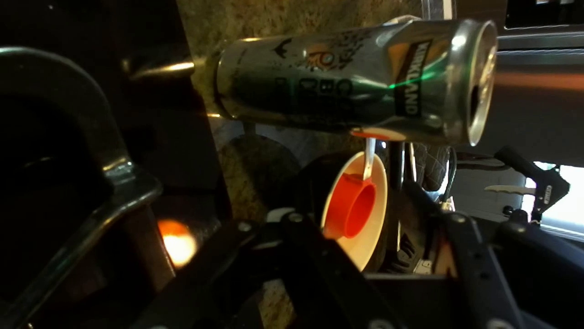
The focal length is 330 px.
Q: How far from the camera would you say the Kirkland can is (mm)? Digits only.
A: 166
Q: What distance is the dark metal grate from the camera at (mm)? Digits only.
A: 140
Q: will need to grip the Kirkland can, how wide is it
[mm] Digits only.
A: 54
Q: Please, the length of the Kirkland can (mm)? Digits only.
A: 166
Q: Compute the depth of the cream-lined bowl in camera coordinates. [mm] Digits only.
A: 303
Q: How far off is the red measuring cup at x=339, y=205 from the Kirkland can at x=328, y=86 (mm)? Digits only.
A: 125
